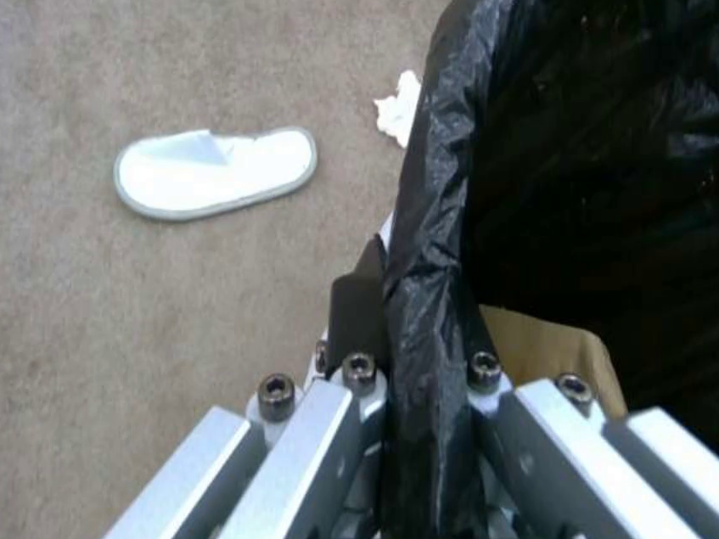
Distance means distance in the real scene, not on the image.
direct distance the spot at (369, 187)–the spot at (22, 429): 46.3 cm.
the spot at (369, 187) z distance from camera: 61.1 cm.
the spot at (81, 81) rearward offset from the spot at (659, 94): 45.2 cm.
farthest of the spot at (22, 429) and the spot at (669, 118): The spot at (22, 429).
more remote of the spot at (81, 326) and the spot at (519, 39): The spot at (81, 326).
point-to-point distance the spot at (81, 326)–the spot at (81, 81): 32.1 cm.
